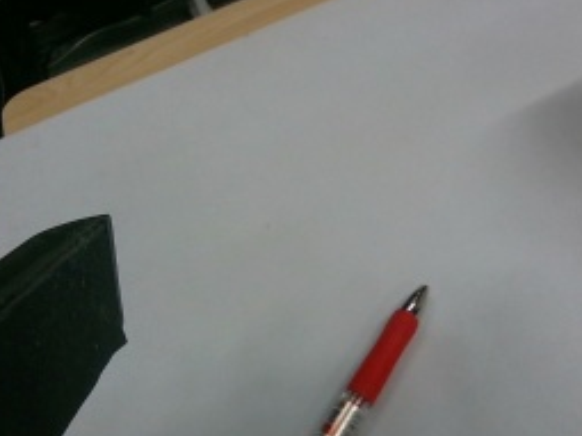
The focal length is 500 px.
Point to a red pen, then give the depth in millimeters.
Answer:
(384, 359), 188 millimeters

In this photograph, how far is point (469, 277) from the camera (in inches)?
8.31

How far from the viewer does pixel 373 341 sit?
0.664 ft

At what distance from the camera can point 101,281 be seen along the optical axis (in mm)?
85

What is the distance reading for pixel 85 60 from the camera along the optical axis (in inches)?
68.74

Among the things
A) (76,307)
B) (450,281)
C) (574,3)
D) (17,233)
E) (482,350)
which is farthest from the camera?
(574,3)

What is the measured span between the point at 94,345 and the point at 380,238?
170 mm

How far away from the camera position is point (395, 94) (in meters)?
0.30

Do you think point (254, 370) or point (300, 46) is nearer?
point (254, 370)

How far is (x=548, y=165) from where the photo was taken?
9.45 inches

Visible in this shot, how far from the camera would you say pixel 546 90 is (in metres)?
0.27

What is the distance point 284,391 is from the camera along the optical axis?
0.648 ft

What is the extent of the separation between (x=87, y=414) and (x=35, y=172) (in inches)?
7.03

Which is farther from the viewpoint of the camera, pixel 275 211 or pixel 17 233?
pixel 17 233

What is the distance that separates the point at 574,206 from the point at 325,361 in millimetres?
134

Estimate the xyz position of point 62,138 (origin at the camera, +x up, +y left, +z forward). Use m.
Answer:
(0.054, 0.155, 0.344)

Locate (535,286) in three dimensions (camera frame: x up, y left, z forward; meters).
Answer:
(-0.029, -0.102, 0.202)

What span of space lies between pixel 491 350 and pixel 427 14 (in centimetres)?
25.3
